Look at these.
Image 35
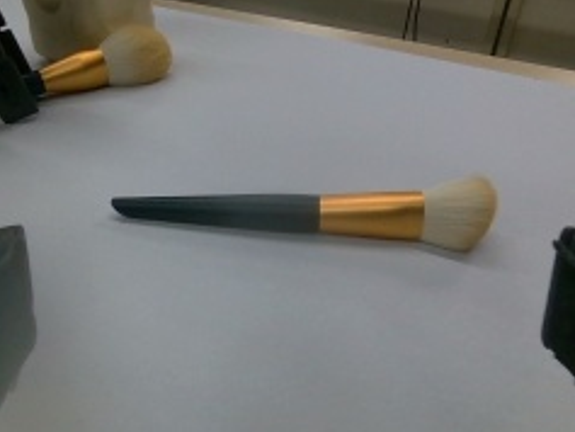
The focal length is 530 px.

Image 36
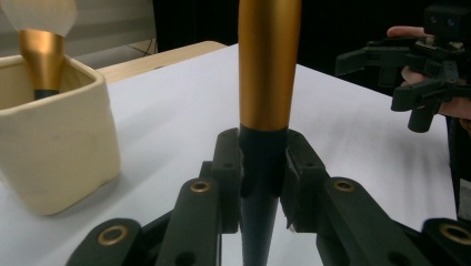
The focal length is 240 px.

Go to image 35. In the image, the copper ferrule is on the right.
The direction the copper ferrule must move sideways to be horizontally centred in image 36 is right.
